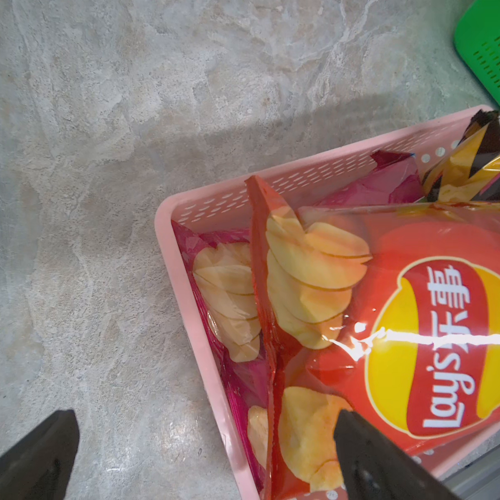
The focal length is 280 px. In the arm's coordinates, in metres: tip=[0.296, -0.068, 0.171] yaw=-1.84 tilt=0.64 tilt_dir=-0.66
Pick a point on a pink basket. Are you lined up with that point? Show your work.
Pink basket: at (214, 207)
Spot straight below the gripper: (159, 343)
Error right in the picture ≈ 0.030 m
Error up in the picture ≈ 0.098 m
Picture right, in the arm's axes = (cos(yaw), sin(yaw)) = (cos(-1.84), sin(-1.84)) = (-0.266, -0.964)
Picture up, in the arm's axes = (-sin(yaw), cos(yaw)) = (0.964, -0.266)
Move = error right · picture right + error up · picture up = 0.030 · (-0.266, -0.964) + 0.098 · (0.964, -0.266) = (0.086, -0.055) m
New position = tip + move = (0.296, -0.068) + (0.086, -0.055) = (0.382, -0.123) m
Length of the move = √(0.086² + (-0.055)²) = 0.102 m
Lined up (within 0.02 m)? 0.102 ≥ 0.02, so no
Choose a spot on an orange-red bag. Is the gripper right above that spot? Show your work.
Orange-red bag: at (419, 306)
Spot straight below the gripper: (159, 343)
Error right in the picture ≈ 0.092 m
Error up in the picture ≈ 0.035 m
Picture right, in the arm's axes = (cos(yaw), sin(yaw)) = (cos(-1.84), sin(-1.84)) = (-0.266, -0.964)
Picture up, in the arm's axes = (-sin(yaw), cos(yaw)) = (0.964, -0.266)
Move = error right · picture right + error up · picture up = 0.092 · (-0.266, -0.964) + 0.035 · (0.964, -0.266) = (0.009, -0.098) m
New position = tip + move = (0.296, -0.068) + (0.009, -0.098) = (0.305, -0.166) m
Length of the move = √(0.009² + (-0.098)²) = 0.098 m
Lined up (within 0.02 m)? 0.098 ≥ 0.02, so no
